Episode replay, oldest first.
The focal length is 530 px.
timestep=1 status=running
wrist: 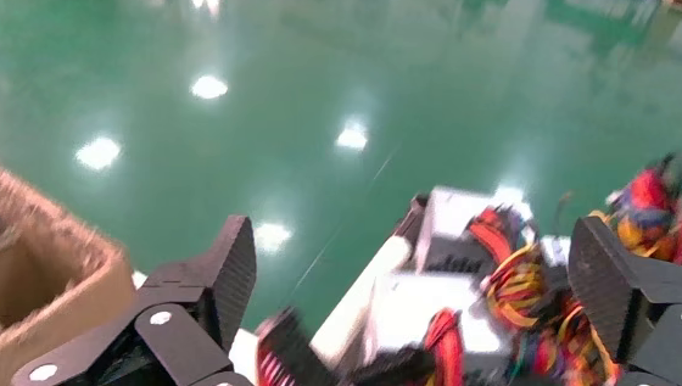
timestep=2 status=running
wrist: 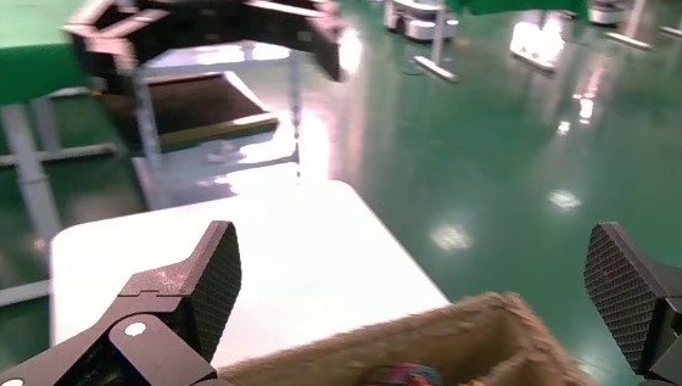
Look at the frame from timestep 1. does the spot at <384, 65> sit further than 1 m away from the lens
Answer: Yes
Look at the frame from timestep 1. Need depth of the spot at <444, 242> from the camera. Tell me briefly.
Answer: Its depth is about 0.38 m.
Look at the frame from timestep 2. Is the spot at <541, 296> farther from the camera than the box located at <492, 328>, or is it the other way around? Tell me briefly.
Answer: The spot at <541, 296> is farther.
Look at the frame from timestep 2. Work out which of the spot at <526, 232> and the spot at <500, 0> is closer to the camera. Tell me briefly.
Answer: The spot at <526, 232> is in front.
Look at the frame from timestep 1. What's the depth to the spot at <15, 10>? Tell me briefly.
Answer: I'd estimate 2.45 m.
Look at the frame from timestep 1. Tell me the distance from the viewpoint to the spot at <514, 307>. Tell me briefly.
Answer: It's about 0.31 m away.
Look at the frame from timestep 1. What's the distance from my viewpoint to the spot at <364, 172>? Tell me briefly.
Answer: Close to 1.88 m.
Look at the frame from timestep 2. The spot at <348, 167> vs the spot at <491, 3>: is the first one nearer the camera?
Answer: Yes
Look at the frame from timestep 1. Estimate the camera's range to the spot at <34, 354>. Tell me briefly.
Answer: About 0.34 m from the camera.
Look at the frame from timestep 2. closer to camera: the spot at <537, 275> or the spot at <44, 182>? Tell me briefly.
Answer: the spot at <44, 182>
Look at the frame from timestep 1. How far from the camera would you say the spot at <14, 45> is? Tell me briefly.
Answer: Depth: 2.22 m.
